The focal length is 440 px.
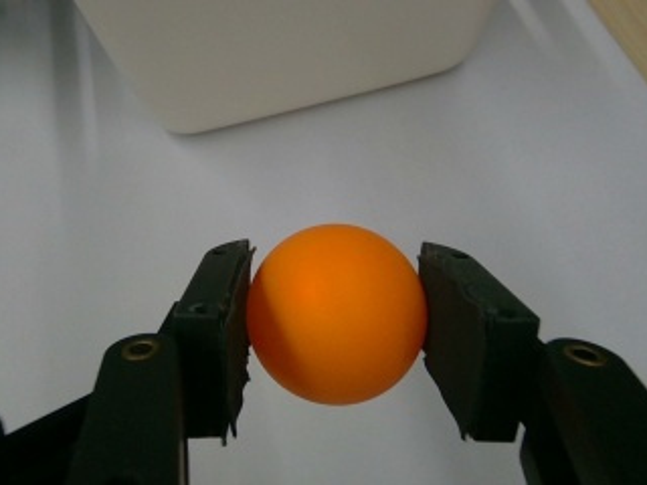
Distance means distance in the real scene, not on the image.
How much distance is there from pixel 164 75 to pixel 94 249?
12.4 centimetres

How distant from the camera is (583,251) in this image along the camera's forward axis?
11.34 inches

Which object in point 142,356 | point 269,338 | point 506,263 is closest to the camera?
point 142,356

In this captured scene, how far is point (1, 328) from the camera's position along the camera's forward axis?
0.864ft

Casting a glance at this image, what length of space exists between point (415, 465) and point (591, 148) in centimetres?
24.1

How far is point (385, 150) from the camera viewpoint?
0.312m

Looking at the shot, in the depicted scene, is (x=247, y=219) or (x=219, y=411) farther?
(x=247, y=219)

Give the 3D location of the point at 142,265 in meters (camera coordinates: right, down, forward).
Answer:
(-0.118, 0.015, 0.279)

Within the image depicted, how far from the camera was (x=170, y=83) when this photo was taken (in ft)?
0.828

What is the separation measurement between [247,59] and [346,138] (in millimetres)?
93

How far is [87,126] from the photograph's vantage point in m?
0.317

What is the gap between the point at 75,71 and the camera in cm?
33.5

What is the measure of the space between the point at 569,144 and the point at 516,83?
0.194ft

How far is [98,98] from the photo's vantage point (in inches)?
12.84

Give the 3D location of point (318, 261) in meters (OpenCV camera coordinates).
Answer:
(-0.001, 0.004, 0.088)

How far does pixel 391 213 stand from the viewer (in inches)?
11.60

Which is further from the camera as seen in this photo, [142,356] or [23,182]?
[23,182]
